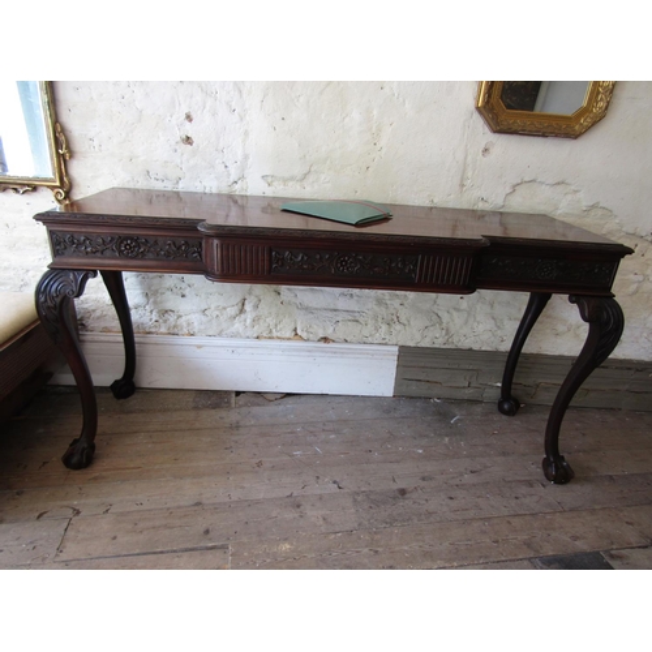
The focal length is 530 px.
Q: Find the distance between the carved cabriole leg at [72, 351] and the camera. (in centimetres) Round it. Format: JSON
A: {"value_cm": 164}
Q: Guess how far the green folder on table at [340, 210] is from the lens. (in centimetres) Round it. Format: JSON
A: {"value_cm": 164}
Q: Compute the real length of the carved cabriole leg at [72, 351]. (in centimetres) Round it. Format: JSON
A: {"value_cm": 59}
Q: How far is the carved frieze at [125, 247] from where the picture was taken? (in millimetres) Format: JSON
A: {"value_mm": 1514}
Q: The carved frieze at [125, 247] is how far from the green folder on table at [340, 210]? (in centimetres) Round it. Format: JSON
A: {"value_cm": 65}
